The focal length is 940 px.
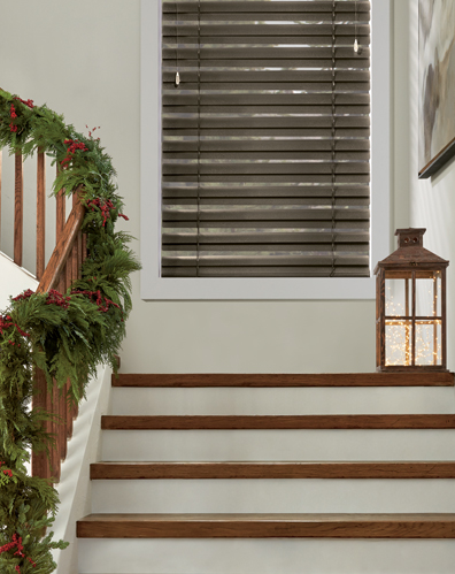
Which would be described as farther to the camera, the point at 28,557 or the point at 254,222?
the point at 254,222

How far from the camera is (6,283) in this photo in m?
4.61

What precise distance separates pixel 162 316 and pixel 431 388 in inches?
77.4

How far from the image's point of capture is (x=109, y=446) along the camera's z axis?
388cm

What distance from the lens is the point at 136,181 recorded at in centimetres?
574

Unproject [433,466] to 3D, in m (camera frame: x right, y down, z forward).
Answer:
(0.80, 0.70, 3.67)

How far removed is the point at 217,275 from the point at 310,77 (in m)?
1.31

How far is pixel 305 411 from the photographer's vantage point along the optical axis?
4.19 m

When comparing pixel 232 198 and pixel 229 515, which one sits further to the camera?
pixel 232 198

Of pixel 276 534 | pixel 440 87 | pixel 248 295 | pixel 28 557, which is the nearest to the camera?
pixel 28 557

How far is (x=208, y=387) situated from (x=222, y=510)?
0.76 meters

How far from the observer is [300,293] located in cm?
565

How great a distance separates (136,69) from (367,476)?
317 centimetres

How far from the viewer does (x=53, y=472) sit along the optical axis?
3213 mm

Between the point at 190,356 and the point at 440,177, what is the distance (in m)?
1.83

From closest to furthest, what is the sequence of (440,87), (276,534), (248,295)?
(276,534) < (440,87) < (248,295)

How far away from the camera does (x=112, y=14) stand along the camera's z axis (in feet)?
19.1

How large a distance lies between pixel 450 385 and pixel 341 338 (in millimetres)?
1492

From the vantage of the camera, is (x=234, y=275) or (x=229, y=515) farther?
(x=234, y=275)

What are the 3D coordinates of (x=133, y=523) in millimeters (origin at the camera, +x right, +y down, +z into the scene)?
(-338, 857, 3339)

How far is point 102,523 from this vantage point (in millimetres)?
3324

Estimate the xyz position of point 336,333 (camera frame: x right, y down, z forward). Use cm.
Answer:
(64, 28, 564)

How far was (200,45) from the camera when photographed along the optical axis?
5.83m
